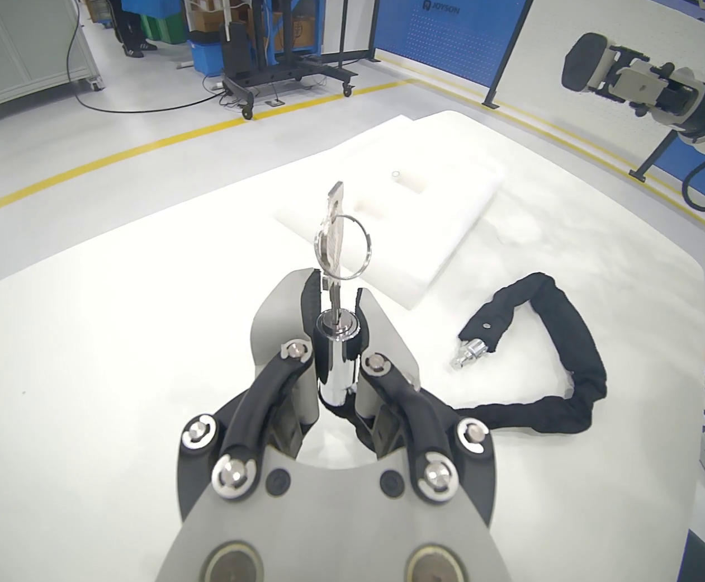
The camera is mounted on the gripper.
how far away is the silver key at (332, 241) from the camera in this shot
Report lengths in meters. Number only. 0.103
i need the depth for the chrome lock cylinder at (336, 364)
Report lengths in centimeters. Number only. 10.6
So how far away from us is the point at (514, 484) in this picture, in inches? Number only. 7.8
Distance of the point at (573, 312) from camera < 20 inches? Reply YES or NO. YES.
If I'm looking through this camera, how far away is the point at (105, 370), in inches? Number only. 7.5
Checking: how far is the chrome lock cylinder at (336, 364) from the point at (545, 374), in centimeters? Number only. 25.8
